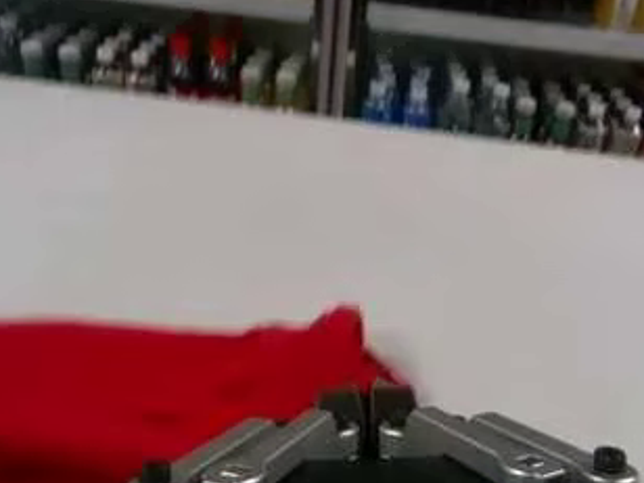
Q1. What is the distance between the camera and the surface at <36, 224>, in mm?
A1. 412 mm

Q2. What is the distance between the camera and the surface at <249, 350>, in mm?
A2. 312 mm

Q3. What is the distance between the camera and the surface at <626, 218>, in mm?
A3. 473 mm

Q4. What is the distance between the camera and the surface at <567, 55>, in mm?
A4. 1528 mm

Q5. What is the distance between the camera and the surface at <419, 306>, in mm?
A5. 366 mm

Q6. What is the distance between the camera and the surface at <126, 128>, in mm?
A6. 541 mm

